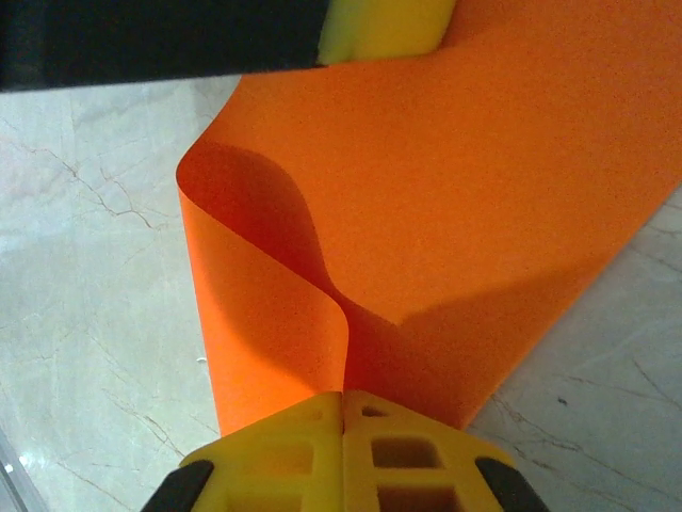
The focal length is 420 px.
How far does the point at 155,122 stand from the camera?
0.435 ft

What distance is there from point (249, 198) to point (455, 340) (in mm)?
61

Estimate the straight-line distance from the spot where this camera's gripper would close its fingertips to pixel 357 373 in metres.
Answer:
0.010

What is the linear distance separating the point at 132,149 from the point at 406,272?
0.106 m

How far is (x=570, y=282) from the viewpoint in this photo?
72mm

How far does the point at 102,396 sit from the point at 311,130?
133 millimetres

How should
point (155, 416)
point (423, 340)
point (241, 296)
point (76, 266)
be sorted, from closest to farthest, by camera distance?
1. point (423, 340)
2. point (241, 296)
3. point (155, 416)
4. point (76, 266)

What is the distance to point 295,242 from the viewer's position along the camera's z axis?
10.1cm

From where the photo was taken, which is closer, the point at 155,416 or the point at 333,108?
the point at 333,108

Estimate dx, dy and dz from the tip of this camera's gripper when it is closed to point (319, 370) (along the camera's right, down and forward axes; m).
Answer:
(-0.006, -0.008, 0.007)

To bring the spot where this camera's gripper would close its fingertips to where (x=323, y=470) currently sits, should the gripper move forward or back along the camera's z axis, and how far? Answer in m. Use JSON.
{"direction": "back", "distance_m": 0.032}

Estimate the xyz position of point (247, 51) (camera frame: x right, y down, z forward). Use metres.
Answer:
(-0.011, -0.025, 0.050)

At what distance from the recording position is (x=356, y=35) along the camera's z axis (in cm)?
5.5

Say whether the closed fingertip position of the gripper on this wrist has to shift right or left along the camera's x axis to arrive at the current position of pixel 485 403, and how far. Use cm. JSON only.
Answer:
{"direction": "right", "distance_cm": 2.8}

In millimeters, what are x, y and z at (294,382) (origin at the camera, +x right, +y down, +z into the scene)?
(-10, 31, 104)

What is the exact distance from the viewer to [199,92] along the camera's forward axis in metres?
0.121

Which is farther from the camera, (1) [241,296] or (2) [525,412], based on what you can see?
(1) [241,296]

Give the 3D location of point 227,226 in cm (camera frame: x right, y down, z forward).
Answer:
(-2.9, -0.8, 11.2)

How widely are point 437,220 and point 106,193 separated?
0.123 metres

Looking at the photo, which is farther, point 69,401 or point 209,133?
point 69,401

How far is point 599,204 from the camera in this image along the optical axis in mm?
68

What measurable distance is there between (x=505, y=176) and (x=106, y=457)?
0.173 meters

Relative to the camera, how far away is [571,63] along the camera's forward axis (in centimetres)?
6.9

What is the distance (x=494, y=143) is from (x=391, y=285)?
3.4 cm

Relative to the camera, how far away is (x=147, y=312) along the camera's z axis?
141mm

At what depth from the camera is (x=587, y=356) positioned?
7.2 centimetres

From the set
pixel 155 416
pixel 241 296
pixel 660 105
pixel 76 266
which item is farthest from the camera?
pixel 76 266
